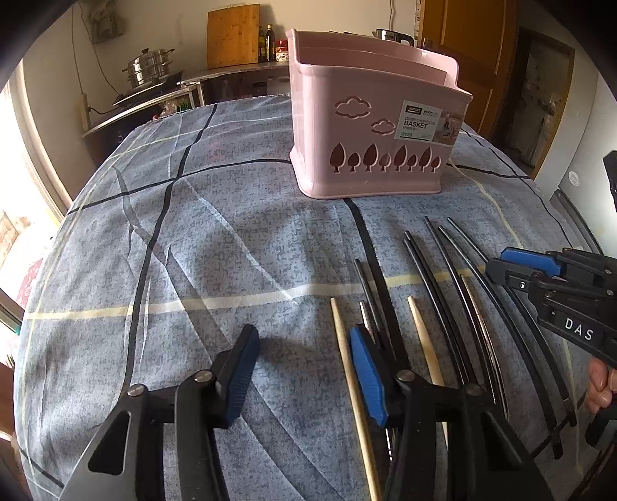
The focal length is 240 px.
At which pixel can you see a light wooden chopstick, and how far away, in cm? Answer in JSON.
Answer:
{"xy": [348, 370], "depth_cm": 11.2}

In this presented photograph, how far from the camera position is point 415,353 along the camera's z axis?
11.7cm

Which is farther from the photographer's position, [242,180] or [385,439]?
[242,180]

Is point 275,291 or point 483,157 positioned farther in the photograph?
point 483,157

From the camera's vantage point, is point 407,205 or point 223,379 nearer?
point 223,379

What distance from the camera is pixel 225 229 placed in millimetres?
165

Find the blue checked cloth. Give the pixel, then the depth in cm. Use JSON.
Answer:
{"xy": [215, 238], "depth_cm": 16.0}

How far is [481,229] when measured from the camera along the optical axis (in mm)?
172

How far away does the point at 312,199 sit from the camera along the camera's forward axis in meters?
0.184

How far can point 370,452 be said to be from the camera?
0.087 metres

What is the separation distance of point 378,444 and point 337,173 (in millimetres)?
187

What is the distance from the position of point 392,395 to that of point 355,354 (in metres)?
0.040

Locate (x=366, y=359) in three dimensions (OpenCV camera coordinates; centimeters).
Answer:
(2.4, 3.6, 8.8)

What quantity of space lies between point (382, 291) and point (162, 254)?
0.157 meters

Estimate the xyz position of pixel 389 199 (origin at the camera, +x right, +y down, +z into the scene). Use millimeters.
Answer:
(71, -60, 188)

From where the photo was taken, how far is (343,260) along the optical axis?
15.3cm

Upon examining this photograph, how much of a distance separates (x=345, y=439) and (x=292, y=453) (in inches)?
1.03

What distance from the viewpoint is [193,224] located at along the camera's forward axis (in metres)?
0.170

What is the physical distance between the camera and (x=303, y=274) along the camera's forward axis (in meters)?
0.144
